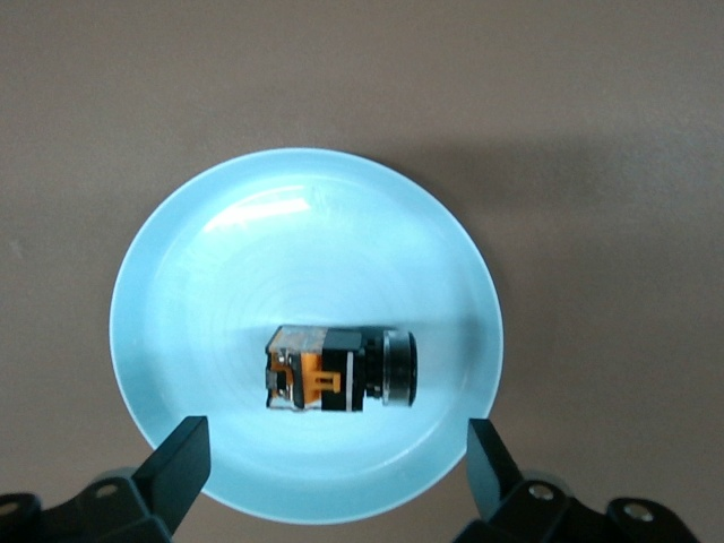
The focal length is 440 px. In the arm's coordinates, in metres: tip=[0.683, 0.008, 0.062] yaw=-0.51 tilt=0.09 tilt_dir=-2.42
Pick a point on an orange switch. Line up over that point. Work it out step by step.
Orange switch: at (341, 370)
Spot straight below the gripper: (343, 410)
Gap right in the picture: about -0.001 m
Gap up in the picture: about 0.018 m
Picture right, in the arm's axes = (cos(yaw), sin(yaw)) = (cos(-0.51), sin(-0.51)) = (0.873, -0.488)
Picture up, in the arm's axes = (-sin(yaw), cos(yaw)) = (0.488, 0.873)
Move = gap right * picture right + gap up * picture up = -0.001 * (0.873, -0.488) + 0.018 * (0.488, 0.873) = (0.008, 0.016) m
Goal = tip + move = (0.683, 0.008) + (0.008, 0.016) = (0.691, 0.024) m
Distance to move = sqrt(0.008^2 + 0.016^2) = 0.018 m
Lined up already (within 0.02 m)? 0.018 < 0.02, so yes
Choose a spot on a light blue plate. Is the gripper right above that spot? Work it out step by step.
Light blue plate: at (306, 192)
Spot straight below the gripper: (343, 410)
Gap right in the picture: about -0.017 m
Gap up in the picture: about 0.094 m
Picture right, in the arm's axes = (cos(yaw), sin(yaw)) = (cos(-0.51), sin(-0.51)) = (0.873, -0.488)
Picture up, in the arm's axes = (-sin(yaw), cos(yaw)) = (0.488, 0.873)
Move = gap right * picture right + gap up * picture up = -0.017 * (0.873, -0.488) + 0.094 * (0.488, 0.873) = (0.031, 0.090) m
Goal = tip + move = (0.683, 0.008) + (0.031, 0.090) = (0.714, 0.098) m
Distance to move = sqrt(0.031^2 + 0.090^2) = 0.095 m
Lined up (within 0.02 m)? 0.095 >= 0.02, so no
